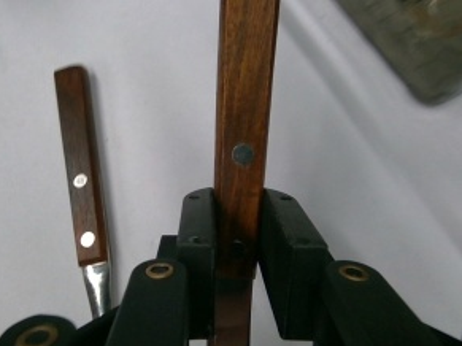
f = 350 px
the brown riveted handle at (73, 99) how wide
(in m)
0.014
The brown riveted handle at (73, 99) is how far from the camera? (in m)
0.163
